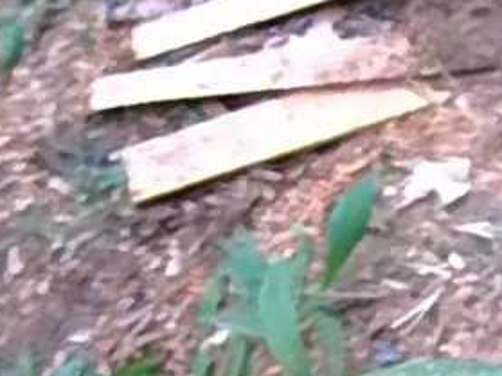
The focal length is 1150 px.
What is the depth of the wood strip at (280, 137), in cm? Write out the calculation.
Opposite edges: (127, 191), (437, 90)
True size: about 23.4 cm
Apparent size = sqrt((437 - 127)^2 + (191 - 90)^2) = 326 px
Depth = focal length * true size / apparent size = 1150 * 23.4 / 326 = 82.5 cm
